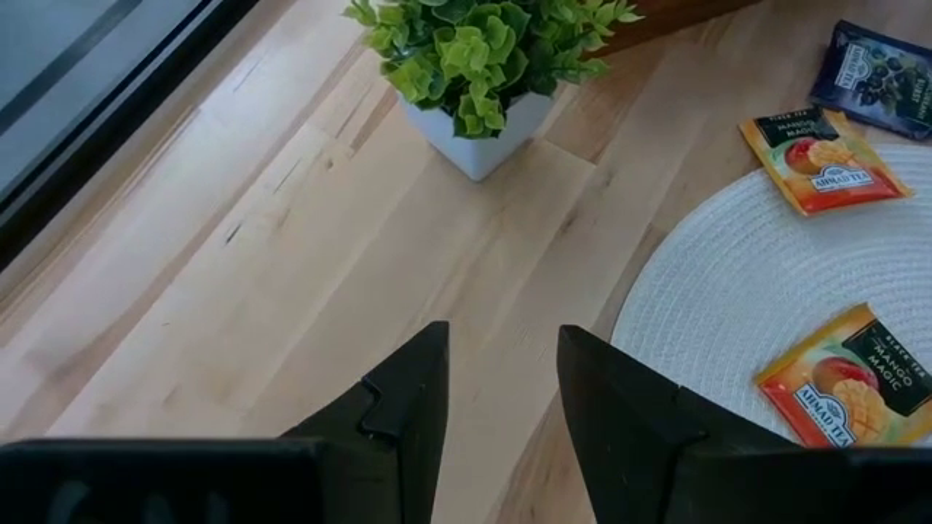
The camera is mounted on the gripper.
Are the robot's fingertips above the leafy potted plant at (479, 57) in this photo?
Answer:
nope
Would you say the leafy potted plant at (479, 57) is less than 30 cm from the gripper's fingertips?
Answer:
yep
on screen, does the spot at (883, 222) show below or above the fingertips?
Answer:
above
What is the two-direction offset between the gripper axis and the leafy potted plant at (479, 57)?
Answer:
0.7 cm left, 6.8 cm up
